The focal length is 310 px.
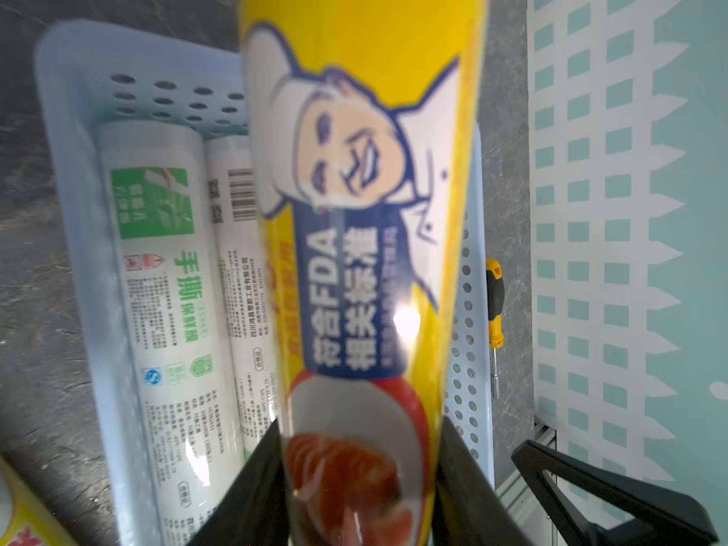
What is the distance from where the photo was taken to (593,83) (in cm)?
46.6

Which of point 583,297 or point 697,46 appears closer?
point 697,46

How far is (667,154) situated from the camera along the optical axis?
16.34 inches

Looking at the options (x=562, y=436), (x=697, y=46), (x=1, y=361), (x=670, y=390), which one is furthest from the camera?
(x=562, y=436)

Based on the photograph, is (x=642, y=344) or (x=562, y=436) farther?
(x=562, y=436)

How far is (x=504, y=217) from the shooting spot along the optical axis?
1.446ft

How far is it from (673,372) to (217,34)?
64.5 centimetres

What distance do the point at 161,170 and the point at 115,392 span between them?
0.097m

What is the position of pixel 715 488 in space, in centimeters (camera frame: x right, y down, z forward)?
(46.3, 26.7, 42.2)

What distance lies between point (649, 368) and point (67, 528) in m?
0.649

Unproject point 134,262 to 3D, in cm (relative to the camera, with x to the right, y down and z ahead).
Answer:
(-11.3, -0.5, 14.7)

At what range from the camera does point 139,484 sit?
135mm

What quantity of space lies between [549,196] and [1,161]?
2.088ft

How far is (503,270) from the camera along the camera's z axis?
17.51 inches

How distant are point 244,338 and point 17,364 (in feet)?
0.368

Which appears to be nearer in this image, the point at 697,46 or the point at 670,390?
the point at 697,46

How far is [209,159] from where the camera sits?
6.50 inches

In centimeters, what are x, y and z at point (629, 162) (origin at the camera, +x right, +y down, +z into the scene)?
(38.1, -15.0, 44.7)

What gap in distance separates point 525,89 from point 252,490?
56.8 centimetres

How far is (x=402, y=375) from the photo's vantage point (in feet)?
0.193

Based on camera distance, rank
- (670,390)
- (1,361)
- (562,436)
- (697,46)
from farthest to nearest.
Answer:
1. (562,436)
2. (670,390)
3. (697,46)
4. (1,361)

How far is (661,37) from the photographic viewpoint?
0.404 metres

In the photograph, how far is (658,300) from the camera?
1.445 feet
